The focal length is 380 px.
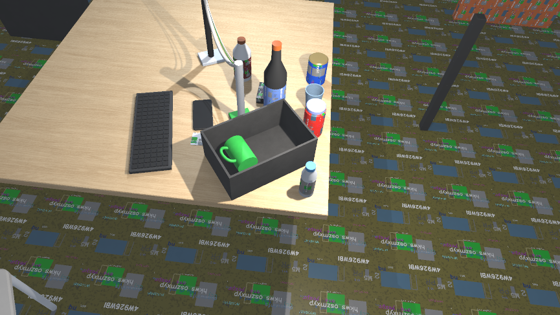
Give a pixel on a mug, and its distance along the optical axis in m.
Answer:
[238, 153], 1.164 m

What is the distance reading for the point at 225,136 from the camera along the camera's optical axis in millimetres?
1219

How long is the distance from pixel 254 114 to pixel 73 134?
620 millimetres

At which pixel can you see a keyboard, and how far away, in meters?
(152, 132), 1.268 meters

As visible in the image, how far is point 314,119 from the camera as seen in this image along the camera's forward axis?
1.22 metres

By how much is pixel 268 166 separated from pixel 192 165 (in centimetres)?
26.8

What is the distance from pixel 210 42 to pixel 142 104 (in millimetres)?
361

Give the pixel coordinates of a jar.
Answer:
(315, 115)

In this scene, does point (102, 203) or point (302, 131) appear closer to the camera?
point (302, 131)

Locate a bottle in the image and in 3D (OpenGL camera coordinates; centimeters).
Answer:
(243, 55), at (-13.2, 37.0, -137.0)

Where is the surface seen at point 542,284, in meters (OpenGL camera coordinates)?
(1.369, -0.666, -1.976)

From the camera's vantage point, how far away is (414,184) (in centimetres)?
232.7

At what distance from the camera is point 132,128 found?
1.30m

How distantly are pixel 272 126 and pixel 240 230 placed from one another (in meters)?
0.94

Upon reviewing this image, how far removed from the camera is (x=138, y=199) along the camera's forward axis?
2.17m

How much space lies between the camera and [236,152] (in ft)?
3.83

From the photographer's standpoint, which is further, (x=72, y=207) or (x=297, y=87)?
(x=72, y=207)

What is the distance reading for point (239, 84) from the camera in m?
1.20

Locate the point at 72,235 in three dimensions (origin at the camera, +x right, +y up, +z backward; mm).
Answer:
(-1116, -418, -2025)

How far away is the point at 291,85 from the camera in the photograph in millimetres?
1467
